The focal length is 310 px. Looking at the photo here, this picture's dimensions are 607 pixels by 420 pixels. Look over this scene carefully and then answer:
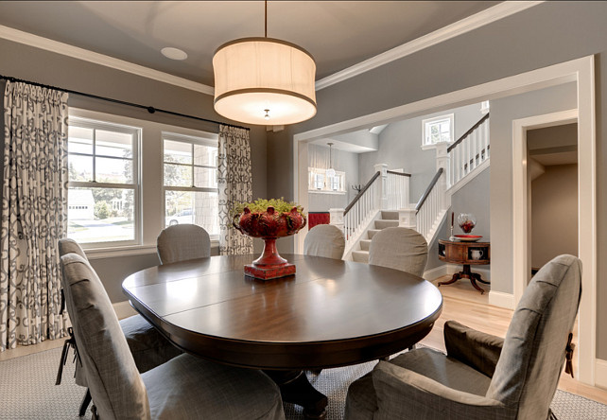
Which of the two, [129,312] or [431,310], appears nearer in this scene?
[431,310]

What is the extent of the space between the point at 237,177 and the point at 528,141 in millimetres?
3900

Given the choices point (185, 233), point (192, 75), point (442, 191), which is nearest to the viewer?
point (185, 233)

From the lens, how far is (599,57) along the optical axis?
2.04 m

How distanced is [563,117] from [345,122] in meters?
2.23

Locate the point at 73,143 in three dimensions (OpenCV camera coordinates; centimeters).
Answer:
(-231, -67, 316)

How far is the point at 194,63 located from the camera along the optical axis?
3.36 m

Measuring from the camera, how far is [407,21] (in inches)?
102

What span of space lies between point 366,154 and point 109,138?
7138mm

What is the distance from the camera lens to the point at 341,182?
358 inches

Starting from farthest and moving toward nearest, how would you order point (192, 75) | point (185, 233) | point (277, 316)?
point (192, 75) > point (185, 233) > point (277, 316)

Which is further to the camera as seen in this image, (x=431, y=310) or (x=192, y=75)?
(x=192, y=75)

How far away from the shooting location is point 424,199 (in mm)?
5391

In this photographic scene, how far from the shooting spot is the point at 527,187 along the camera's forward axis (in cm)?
371

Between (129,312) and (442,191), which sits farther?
(442,191)

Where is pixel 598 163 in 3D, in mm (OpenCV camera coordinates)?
(1935, -308, 2062)

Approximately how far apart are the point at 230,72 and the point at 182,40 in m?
1.55

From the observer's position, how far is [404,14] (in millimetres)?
2496

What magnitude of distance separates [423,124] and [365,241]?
4149mm

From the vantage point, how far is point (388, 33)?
9.12 ft

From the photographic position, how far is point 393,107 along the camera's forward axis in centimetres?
313

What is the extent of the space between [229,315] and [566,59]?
107 inches

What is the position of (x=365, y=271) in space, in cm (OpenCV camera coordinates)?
(39, 39, 200)
